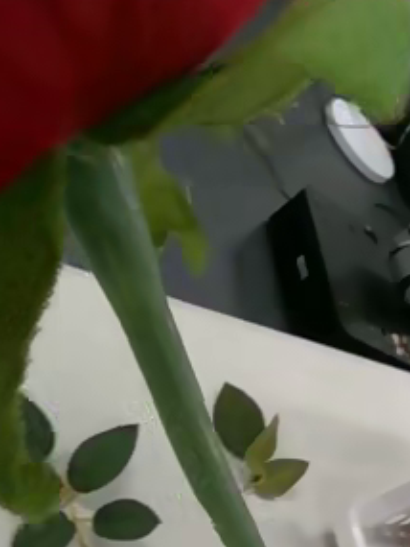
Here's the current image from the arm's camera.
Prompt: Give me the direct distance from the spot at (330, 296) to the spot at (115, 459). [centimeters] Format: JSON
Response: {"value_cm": 182.4}

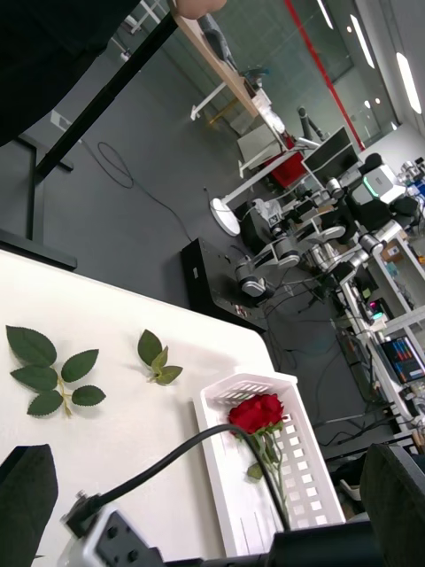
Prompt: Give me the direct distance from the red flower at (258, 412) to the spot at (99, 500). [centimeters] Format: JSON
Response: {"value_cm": 52.9}

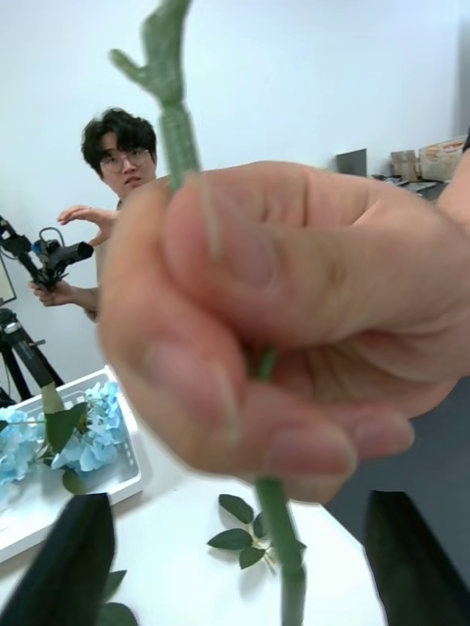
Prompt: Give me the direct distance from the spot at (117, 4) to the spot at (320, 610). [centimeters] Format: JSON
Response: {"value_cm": 221.1}

